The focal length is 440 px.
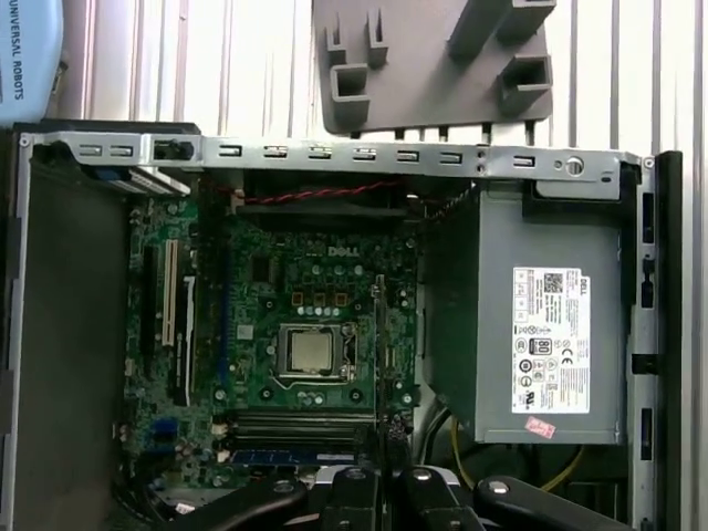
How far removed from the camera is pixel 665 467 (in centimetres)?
22.4

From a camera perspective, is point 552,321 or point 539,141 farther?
point 539,141

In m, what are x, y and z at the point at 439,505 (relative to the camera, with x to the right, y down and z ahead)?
(0.019, 0.051, 0.095)

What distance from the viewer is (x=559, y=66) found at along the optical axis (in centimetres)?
39.8

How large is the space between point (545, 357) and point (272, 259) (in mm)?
228

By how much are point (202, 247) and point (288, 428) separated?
167mm

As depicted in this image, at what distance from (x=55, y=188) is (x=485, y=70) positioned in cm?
34.9

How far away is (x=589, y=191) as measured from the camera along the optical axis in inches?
8.85

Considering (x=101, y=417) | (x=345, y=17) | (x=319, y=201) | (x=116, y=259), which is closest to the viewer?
(x=319, y=201)

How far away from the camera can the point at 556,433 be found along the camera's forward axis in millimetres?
233

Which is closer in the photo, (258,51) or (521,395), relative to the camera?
(521,395)

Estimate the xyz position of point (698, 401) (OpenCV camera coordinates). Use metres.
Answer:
(0.311, 0.116, 0.389)

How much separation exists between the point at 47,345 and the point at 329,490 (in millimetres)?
219

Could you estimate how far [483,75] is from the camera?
389 millimetres

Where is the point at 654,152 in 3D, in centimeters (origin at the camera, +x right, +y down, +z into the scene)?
(27.7, -11.0, 39.7)

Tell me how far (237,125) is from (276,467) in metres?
0.294

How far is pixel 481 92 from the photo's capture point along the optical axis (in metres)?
0.389

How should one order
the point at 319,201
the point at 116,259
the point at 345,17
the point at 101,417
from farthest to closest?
the point at 345,17 > the point at 116,259 > the point at 101,417 > the point at 319,201

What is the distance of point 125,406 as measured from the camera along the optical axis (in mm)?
360

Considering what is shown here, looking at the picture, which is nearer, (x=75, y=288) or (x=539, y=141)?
(x=75, y=288)

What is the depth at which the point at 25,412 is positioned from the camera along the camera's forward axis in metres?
0.226

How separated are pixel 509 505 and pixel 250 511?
0.058m

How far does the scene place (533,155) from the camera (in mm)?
224
